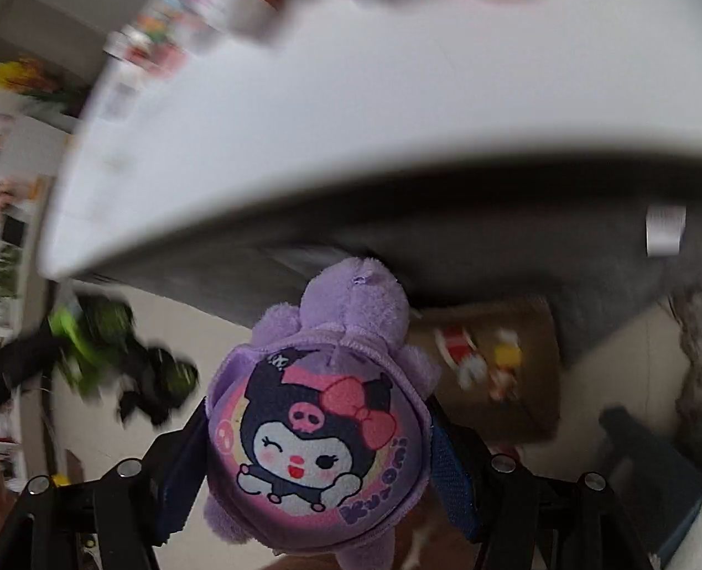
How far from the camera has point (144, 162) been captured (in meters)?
0.211

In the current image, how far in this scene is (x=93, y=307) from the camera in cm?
13.5

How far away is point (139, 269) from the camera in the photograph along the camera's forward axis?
0.878 feet

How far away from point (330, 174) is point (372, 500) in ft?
0.403

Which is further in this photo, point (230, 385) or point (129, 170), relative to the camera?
point (129, 170)

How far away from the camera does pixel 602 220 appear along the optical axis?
17.7cm

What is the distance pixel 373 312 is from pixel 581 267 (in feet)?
0.947

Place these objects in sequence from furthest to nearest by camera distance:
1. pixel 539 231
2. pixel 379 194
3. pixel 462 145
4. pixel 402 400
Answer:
1. pixel 539 231
2. pixel 379 194
3. pixel 462 145
4. pixel 402 400

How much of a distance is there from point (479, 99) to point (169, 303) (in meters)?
1.367

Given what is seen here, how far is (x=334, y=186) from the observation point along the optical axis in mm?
146

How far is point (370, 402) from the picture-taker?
0.272 feet

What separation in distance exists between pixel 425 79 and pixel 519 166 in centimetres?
5.6

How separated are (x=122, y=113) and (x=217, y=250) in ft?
0.704

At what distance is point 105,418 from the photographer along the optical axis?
1.302 m

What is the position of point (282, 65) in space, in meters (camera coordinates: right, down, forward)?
(-0.037, -0.133, 0.171)

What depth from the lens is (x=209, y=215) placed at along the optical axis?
0.169 m

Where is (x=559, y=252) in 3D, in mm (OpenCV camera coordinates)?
(181, -31, 254)

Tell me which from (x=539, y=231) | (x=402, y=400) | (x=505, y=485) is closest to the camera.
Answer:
(x=505, y=485)

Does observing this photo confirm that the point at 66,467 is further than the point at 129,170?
Yes

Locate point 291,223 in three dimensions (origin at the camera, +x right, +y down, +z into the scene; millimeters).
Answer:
(-34, -36, 192)

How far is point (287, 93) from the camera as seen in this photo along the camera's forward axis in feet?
0.531

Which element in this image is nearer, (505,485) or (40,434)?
(505,485)

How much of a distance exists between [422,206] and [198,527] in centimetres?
138.2
